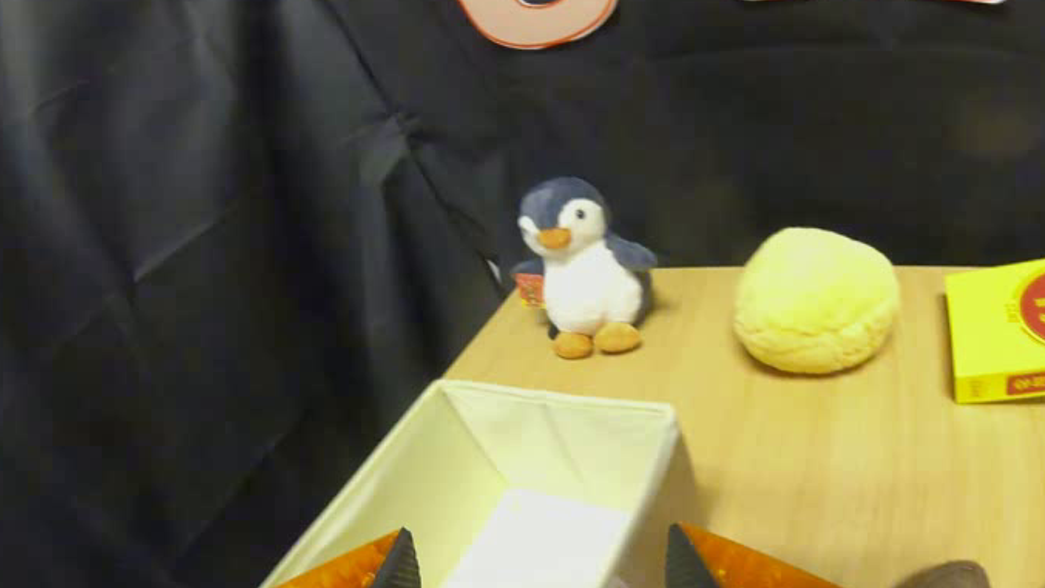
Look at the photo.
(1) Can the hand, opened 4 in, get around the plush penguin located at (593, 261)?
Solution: No
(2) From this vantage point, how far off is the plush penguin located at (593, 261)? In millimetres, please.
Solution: The plush penguin located at (593, 261) sits about 570 mm away.
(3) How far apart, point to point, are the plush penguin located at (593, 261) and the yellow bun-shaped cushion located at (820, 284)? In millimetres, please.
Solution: Approximately 256 mm.
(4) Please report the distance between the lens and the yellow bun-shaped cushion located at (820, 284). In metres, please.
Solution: Depth: 0.406 m.
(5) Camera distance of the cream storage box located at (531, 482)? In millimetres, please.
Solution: That's 445 mm.
